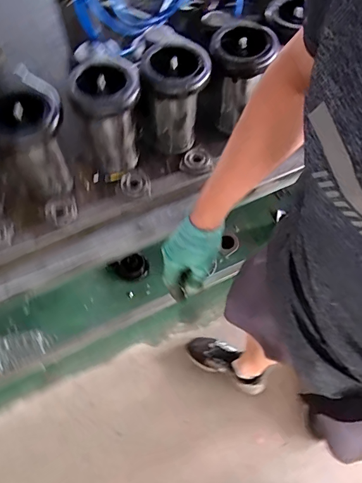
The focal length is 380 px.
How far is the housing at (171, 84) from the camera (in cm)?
74.1
